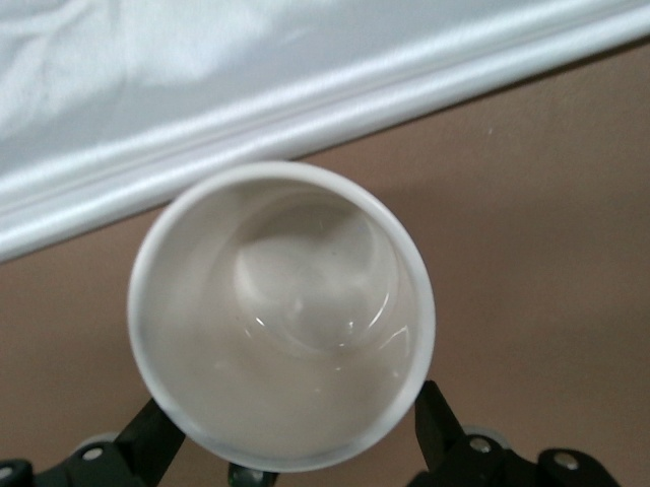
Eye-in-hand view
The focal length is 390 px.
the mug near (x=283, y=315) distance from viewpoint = 18.8 centimetres
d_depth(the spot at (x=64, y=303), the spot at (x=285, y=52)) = 3.3 centimetres
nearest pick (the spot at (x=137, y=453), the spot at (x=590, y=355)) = the spot at (x=137, y=453)
